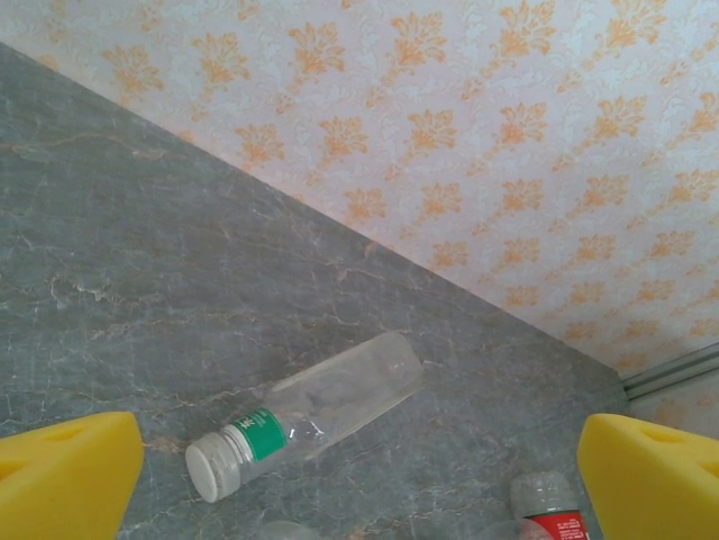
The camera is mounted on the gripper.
Prompt: If someone meant to list the red-white labelled bottle @ (543, 495) and the white cap @ (210, 458) from right to left but mistakenly went left to right, which would they name first, the red-white labelled bottle @ (543, 495) or the white cap @ (210, 458)?
Response: the white cap

Prompt: To keep clear of the white cap @ (210, 458), which way should the gripper head, left or right, from the camera's view?
Response: right

Prompt: If a tracker's offset is estimated x minus true x (rightward positive), and it put the estimate on the white-capped bottle @ (322, 404) when the truth was the red-white labelled bottle @ (543, 495), is the offset positive or negative?
Response: negative

Prompt: Cutting a taut straight cable from the camera to each object, which object, the red-white labelled bottle @ (543, 495) or the white cap @ (210, 458), gets the longer cable?
Response: the red-white labelled bottle

